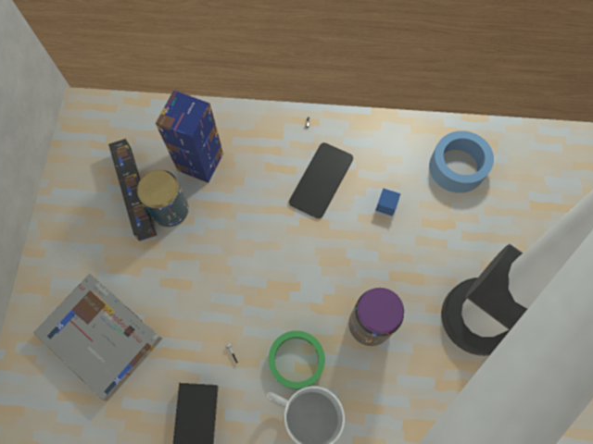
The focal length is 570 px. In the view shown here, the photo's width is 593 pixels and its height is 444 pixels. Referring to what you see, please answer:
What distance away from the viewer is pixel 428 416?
964 mm

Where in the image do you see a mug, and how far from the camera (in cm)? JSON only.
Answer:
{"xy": [312, 415], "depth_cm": 95.9}

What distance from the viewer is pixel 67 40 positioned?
226.7 centimetres

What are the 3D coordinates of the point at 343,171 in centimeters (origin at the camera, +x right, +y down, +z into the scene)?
(9.0, -9.8, 110.7)

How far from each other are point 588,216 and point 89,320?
79.1cm

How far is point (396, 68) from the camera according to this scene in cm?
221.5

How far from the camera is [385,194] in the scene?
1.062 metres

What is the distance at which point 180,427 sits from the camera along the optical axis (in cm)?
92.7

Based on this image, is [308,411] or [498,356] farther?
[308,411]

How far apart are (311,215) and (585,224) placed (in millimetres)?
519

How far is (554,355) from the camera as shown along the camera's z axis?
0.446 meters

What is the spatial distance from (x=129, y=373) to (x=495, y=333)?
618 millimetres

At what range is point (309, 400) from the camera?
96.8 centimetres

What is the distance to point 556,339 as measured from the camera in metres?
0.451

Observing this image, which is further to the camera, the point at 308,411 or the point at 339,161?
the point at 339,161

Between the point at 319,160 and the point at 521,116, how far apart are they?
1.321m

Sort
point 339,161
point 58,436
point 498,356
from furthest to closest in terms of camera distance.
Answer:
1. point 339,161
2. point 58,436
3. point 498,356

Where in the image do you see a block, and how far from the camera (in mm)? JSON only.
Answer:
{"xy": [387, 202], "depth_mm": 1057}

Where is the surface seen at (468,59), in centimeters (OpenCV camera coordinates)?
(66.0, -62.7, 222.8)
